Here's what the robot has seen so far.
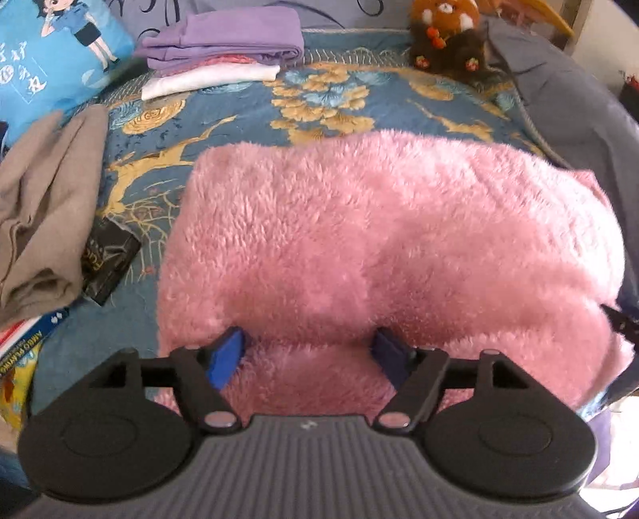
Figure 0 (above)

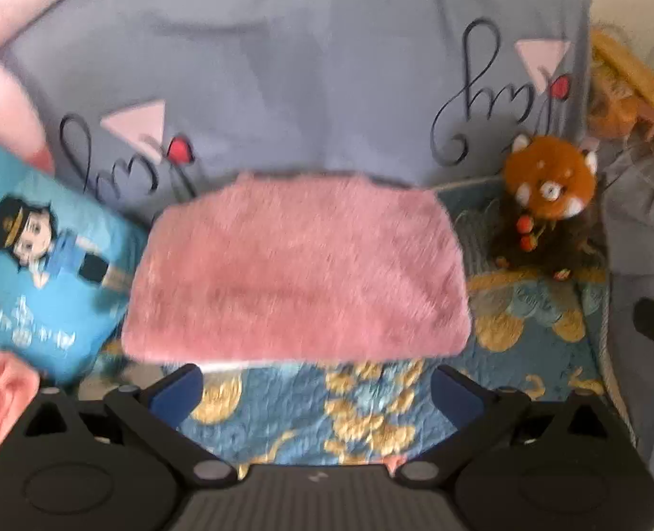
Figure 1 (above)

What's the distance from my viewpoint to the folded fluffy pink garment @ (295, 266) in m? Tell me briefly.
Somewhere near 0.507 metres.
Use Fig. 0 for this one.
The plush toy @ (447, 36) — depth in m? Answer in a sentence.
It's about 0.421 metres away.
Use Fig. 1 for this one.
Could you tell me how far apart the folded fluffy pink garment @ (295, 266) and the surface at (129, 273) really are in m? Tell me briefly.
Approximately 0.282 metres.
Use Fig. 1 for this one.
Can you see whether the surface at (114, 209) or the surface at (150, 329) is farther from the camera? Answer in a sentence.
The surface at (114, 209) is the farther one.
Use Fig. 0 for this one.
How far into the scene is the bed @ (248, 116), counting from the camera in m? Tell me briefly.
Somewhere near 0.359 metres.
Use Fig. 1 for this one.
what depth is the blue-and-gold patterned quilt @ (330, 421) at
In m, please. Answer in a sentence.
It's 0.498 metres away.
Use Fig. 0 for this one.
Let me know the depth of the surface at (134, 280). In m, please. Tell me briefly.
Maybe 0.239 metres.
